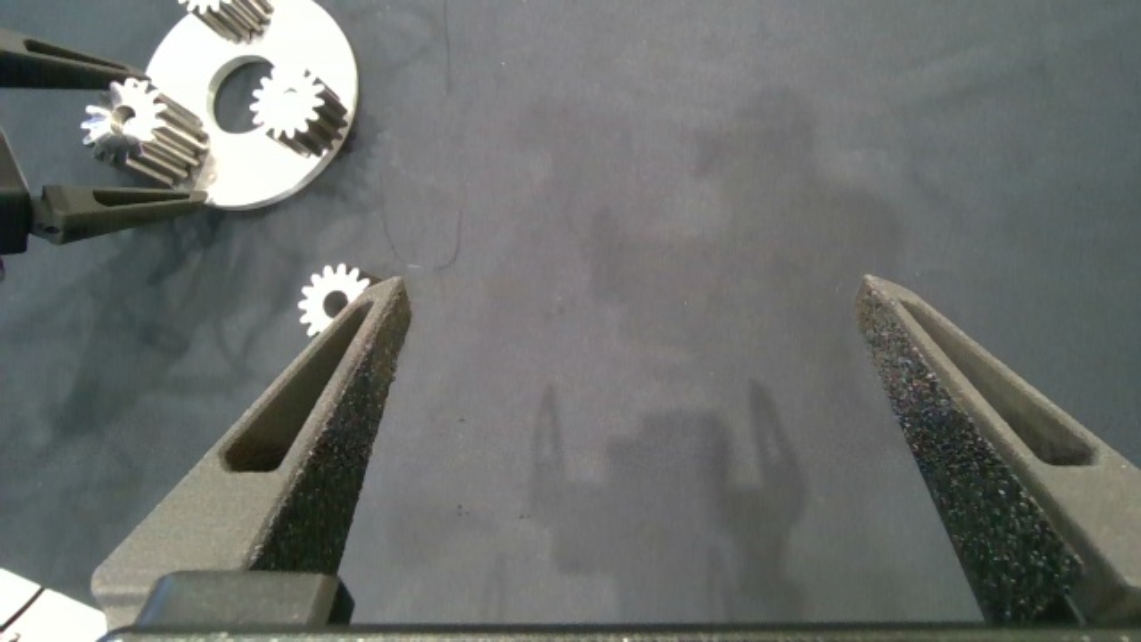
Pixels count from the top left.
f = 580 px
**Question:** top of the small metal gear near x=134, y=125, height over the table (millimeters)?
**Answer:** Approx. 45 mm.

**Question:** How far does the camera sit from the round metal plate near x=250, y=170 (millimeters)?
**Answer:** Approx. 335 mm.

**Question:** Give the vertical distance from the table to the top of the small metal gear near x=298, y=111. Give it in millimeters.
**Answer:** Approx. 33 mm.

